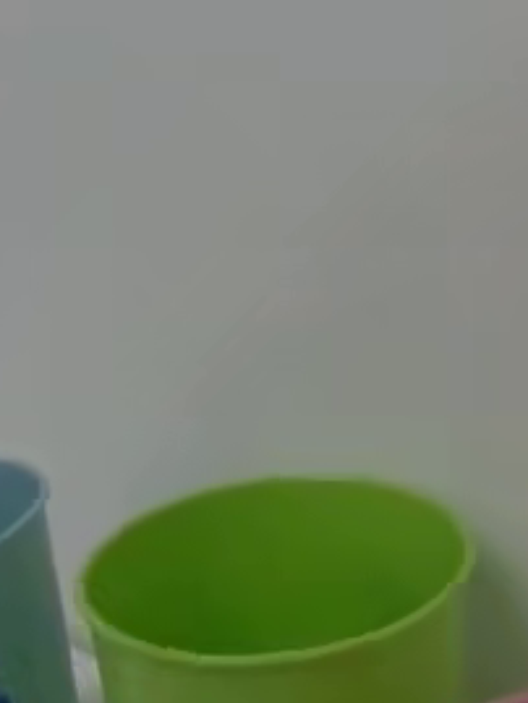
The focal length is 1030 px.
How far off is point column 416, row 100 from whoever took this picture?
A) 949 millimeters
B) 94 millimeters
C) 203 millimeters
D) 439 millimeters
D
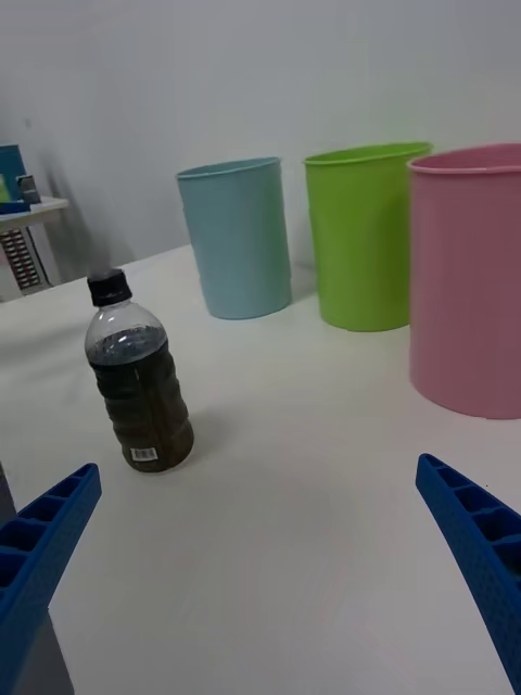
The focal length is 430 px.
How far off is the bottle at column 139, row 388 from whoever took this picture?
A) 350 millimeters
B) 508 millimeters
A
